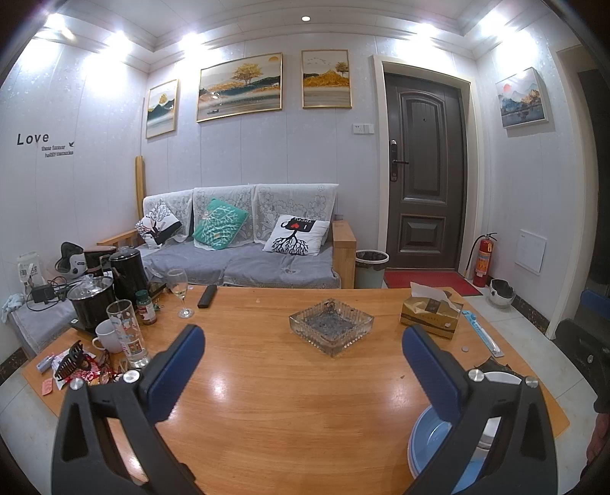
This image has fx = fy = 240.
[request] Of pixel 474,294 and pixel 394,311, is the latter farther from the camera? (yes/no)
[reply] No.
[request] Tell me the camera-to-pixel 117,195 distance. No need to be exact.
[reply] Roughly 167 cm.
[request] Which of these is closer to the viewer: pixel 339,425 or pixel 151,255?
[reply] Pixel 339,425.
